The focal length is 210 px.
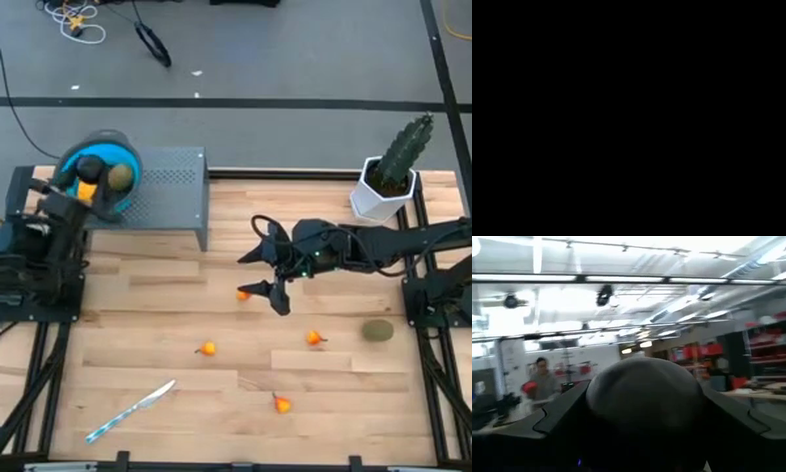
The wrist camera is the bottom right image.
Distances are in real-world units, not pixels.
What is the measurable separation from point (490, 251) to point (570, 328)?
2.448 m

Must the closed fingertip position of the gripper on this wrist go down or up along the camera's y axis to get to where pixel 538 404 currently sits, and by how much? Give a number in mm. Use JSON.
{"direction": "down", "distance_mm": 670}

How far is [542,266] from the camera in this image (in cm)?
285.2

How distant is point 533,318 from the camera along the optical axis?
437.0 cm

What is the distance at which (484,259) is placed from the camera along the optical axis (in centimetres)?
251.4

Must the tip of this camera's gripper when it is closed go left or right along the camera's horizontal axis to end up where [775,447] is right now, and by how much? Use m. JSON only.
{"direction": "right", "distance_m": 0.031}

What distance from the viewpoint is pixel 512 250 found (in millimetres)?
2501

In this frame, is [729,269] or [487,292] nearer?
[487,292]

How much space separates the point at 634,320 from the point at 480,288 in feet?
10.527

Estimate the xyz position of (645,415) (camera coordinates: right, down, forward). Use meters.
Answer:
(0.006, 0.022, 0.075)

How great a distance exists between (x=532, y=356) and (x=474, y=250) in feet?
8.636

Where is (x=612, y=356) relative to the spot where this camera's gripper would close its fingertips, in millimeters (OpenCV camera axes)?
(-417, 53, 5041)

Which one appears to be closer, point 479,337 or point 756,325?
point 479,337

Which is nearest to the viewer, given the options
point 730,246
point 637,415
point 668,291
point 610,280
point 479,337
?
point 637,415

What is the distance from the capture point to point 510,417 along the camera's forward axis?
246.0cm

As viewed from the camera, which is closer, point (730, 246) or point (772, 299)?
point (730, 246)

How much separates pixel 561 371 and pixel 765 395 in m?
3.945

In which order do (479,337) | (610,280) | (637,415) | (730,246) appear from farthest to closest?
(479,337) > (730,246) > (610,280) > (637,415)

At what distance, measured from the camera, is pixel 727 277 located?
12.197 feet

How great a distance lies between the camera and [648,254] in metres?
3.089

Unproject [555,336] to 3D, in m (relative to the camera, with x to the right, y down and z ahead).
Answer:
(-1.639, -0.384, 4.645)

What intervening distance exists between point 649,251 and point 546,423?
336.9 cm

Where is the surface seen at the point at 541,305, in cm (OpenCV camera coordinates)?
(-173.5, -94.5, 409.7)

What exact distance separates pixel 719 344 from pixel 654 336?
2.511 meters

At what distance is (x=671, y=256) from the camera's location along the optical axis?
3.258 meters

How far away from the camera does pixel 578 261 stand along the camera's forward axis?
2.936 meters

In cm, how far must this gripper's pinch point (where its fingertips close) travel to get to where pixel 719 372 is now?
280.1
